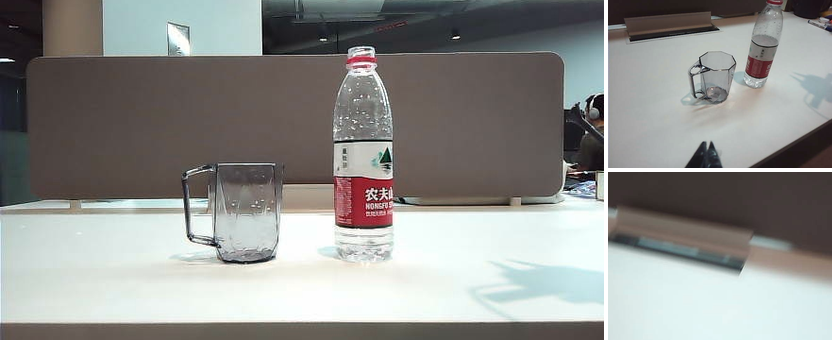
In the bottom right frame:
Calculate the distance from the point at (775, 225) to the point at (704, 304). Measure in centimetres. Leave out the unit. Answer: 27
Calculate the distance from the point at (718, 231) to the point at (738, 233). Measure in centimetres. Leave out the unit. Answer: 5
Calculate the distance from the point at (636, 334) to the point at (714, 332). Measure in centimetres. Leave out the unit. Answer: 13
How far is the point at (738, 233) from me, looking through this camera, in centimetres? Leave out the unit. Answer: 67
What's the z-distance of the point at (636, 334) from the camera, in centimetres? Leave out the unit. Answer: 45
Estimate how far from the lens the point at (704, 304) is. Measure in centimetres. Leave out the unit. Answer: 52
